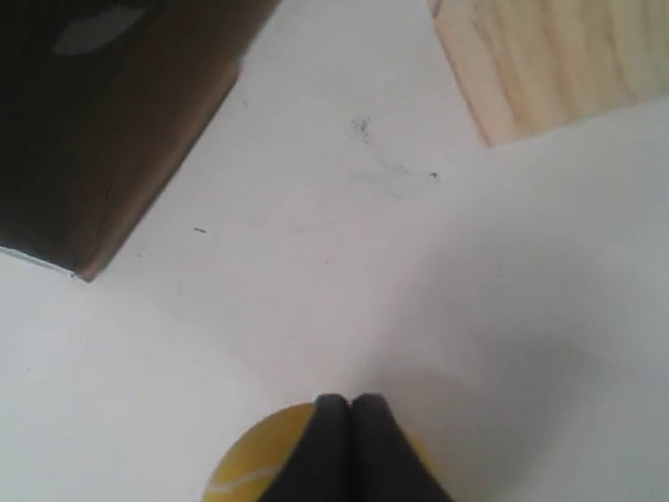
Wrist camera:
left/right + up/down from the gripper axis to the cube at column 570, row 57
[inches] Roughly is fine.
2 inches to the right and 3 inches up

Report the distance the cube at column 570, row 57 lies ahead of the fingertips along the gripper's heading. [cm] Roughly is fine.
~7 centimeters

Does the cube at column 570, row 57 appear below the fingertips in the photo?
no

